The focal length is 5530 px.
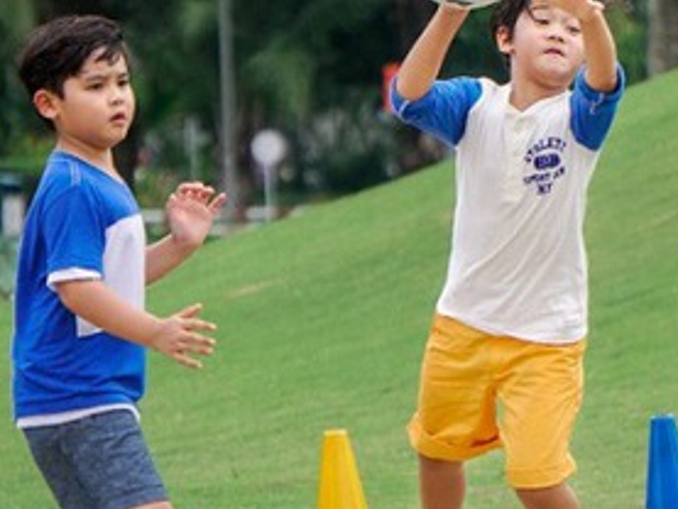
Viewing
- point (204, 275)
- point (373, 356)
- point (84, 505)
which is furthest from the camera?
point (204, 275)

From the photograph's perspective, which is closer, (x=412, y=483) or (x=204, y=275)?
(x=412, y=483)

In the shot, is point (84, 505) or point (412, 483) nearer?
point (84, 505)

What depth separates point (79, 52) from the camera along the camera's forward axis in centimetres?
1446

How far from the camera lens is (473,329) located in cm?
1507

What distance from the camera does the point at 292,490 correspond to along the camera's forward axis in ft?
87.0

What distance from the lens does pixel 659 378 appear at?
3156 cm

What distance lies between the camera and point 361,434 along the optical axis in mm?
30782

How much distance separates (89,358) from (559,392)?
152cm

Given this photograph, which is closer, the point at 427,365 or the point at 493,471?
the point at 427,365

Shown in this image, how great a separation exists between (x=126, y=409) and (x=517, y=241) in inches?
57.7

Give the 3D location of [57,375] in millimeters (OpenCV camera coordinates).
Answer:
(-713, 307, 14027)

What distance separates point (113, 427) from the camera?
45.9ft

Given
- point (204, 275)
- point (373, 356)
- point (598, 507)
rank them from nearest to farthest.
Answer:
point (598, 507) → point (373, 356) → point (204, 275)

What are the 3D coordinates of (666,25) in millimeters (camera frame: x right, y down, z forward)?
(4133, -2884, 69600)

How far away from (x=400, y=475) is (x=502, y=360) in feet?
39.4

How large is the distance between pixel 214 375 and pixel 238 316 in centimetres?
512

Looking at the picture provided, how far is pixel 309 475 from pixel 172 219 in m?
13.4

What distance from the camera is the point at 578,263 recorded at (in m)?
15.3

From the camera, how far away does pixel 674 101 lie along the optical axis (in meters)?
48.3

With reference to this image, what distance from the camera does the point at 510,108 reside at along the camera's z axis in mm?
15327

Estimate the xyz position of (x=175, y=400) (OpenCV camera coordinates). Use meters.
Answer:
(-1.07, 0.95, 36.06)

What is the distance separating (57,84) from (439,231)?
31.0 metres
